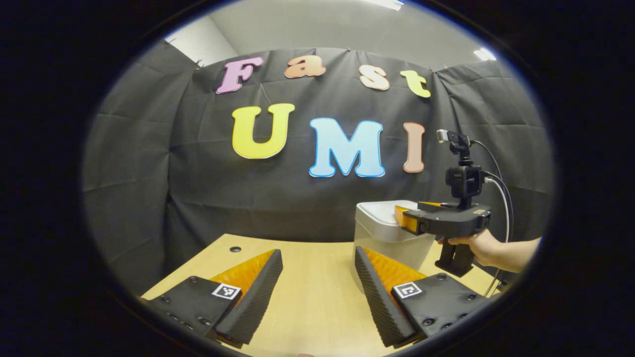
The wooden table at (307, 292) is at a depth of 15.8 inches.
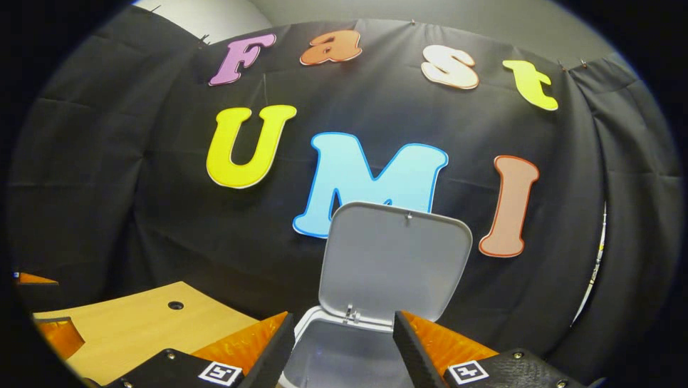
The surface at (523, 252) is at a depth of 17.3 inches.
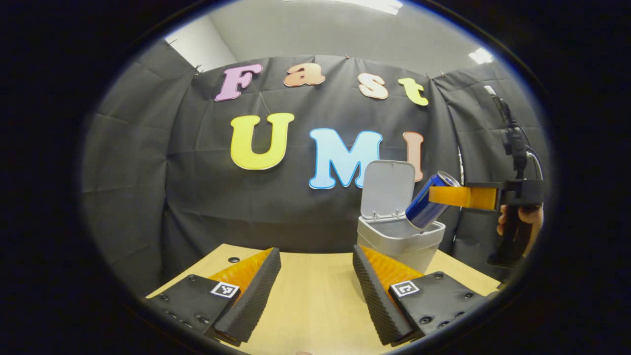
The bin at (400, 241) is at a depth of 11.5 inches.
